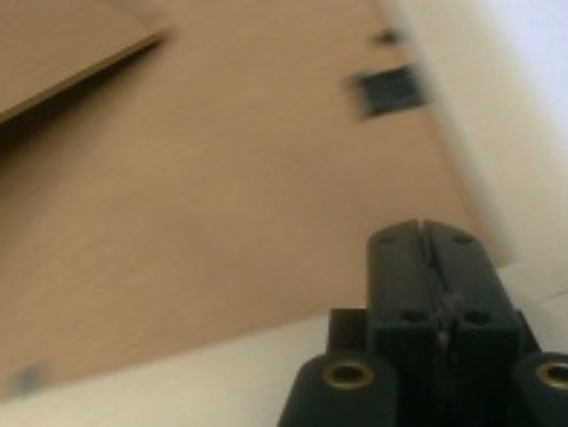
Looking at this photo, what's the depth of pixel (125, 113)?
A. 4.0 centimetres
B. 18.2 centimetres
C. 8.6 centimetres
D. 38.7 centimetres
B

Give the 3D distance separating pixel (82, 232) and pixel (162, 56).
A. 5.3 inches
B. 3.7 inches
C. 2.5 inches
C

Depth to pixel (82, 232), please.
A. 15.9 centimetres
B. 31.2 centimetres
A

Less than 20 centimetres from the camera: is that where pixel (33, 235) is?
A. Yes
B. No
A

